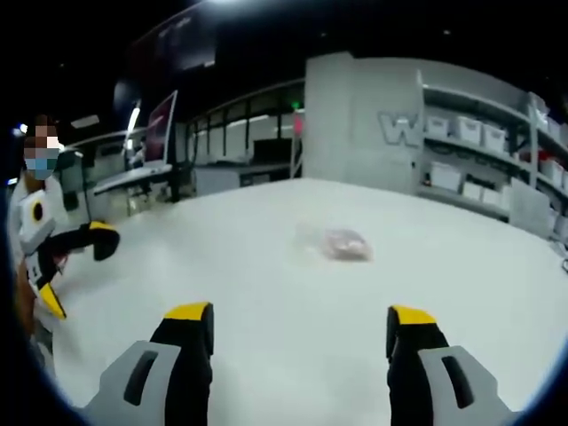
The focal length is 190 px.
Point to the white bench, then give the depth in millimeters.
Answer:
(266, 293), 175 millimeters

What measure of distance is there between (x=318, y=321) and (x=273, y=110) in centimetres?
318.6

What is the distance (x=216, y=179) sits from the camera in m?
1.706

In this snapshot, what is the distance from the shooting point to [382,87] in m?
1.561

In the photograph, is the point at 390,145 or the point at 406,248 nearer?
the point at 406,248

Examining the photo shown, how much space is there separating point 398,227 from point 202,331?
0.386 m

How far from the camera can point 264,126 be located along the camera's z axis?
2854mm

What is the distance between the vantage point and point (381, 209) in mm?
467

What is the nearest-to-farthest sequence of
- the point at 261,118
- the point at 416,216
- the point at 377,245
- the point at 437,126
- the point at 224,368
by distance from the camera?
the point at 224,368 → the point at 377,245 → the point at 416,216 → the point at 437,126 → the point at 261,118

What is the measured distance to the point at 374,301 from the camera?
16.2 cm

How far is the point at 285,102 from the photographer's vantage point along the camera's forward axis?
8.331ft

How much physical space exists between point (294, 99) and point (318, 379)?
3.078 m

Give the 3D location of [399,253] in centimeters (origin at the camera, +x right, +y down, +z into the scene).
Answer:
(16.1, 5.0, 25.0)

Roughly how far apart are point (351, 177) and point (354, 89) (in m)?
1.104

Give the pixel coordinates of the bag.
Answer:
(343, 243)

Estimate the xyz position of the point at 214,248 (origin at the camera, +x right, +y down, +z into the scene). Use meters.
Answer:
(-0.116, 0.041, 0.252)

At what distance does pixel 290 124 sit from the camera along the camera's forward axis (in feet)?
8.602

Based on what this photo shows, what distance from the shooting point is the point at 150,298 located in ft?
0.458

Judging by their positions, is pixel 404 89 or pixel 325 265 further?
pixel 404 89
